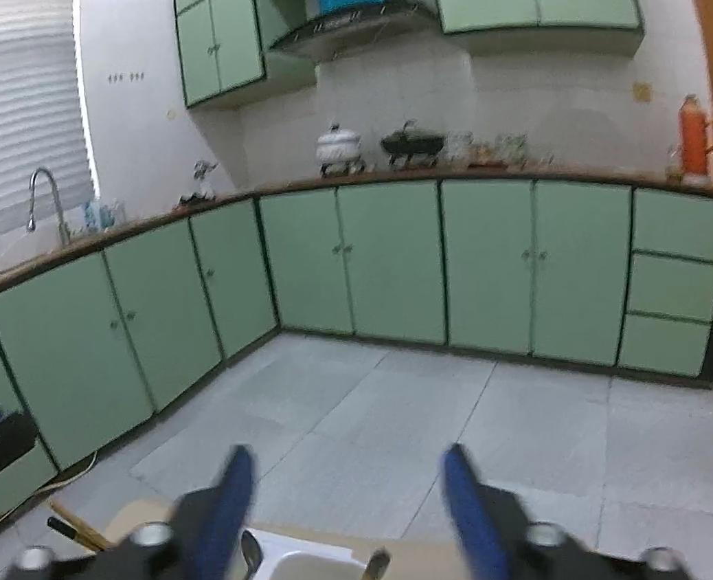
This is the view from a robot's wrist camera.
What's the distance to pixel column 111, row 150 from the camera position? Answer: approximately 1.828 metres
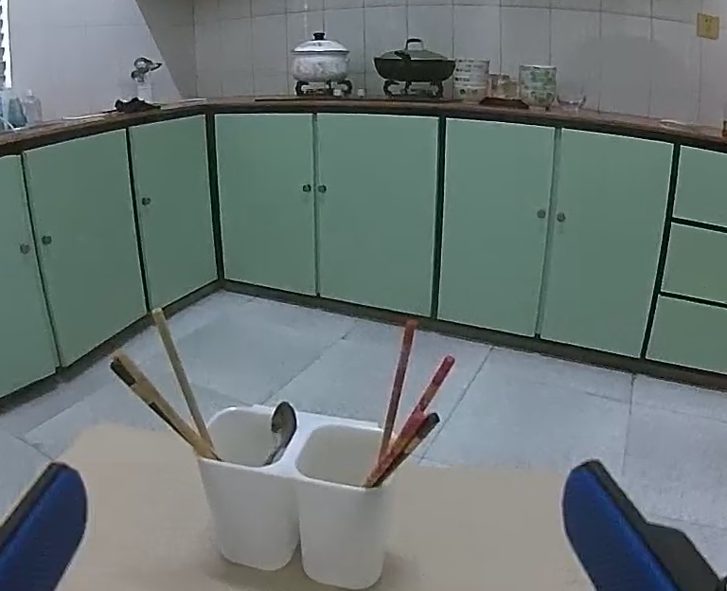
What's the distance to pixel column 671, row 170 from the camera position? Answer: approximately 1.490 metres
